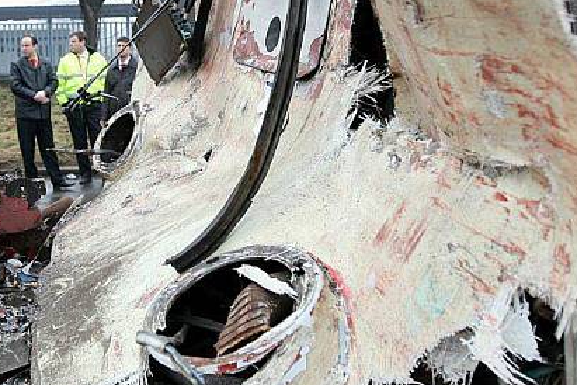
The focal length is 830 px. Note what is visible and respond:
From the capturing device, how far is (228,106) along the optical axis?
8.64 feet

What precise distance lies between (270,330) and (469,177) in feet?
1.35

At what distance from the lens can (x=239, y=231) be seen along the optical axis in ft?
5.75

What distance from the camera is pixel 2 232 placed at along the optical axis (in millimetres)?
2892

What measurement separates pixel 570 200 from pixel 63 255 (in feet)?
4.87

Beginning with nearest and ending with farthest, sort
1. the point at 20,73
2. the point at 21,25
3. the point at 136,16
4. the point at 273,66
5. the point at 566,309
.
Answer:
the point at 566,309
the point at 273,66
the point at 136,16
the point at 20,73
the point at 21,25

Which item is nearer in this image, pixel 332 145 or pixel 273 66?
pixel 332 145

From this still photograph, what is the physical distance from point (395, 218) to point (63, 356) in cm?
74

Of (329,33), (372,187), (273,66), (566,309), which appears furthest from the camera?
(273,66)

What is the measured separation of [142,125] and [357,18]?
1438mm

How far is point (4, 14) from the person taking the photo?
23378 millimetres

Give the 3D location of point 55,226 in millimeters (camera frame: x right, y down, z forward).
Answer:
(-771, 116, 2694)

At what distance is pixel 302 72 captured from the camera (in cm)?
210

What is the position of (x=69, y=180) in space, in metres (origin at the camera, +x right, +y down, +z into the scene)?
(-2.24, -0.12, 8.34)

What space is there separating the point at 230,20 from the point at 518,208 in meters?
1.71

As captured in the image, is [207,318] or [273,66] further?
[273,66]

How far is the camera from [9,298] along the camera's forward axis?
2.62 m

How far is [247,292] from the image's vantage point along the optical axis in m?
1.44

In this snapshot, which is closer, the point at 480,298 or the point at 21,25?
the point at 480,298

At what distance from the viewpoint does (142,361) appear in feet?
4.88

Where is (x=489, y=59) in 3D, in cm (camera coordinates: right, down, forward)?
(28, -19, 123)

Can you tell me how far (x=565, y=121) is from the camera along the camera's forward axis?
1157 millimetres

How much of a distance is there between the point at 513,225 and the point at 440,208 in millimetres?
152
